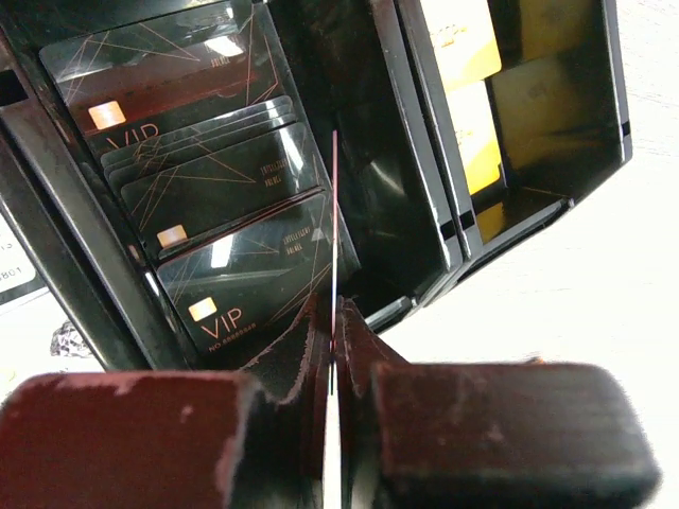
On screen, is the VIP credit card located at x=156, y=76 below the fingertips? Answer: No
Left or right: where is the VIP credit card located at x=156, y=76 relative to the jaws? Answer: Left
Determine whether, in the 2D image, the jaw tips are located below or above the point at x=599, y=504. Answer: Above
